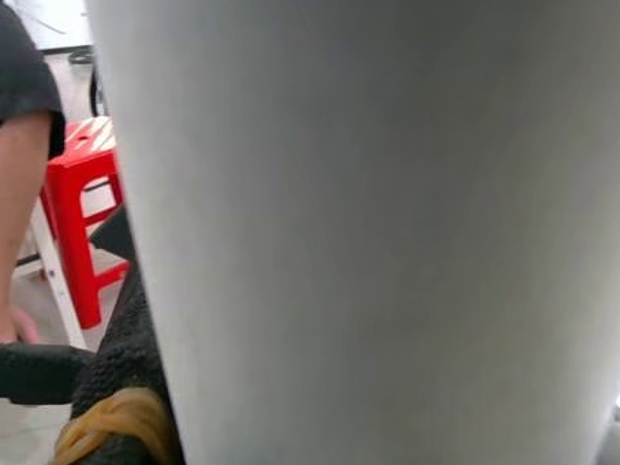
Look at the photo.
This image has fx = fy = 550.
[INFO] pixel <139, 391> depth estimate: 2.6 in
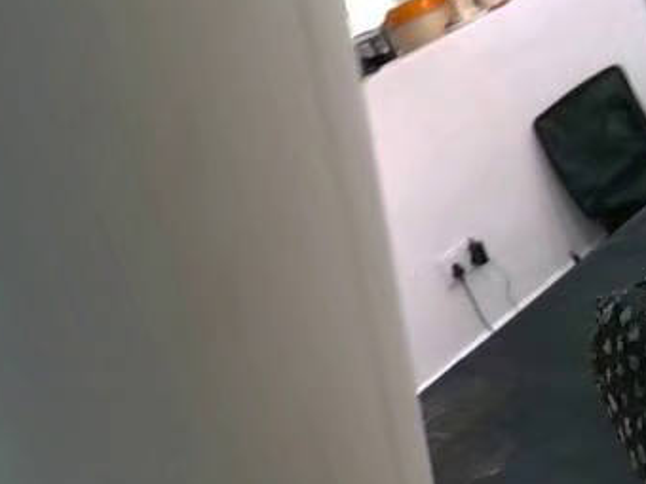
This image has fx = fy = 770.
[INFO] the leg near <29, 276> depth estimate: 1.9 in
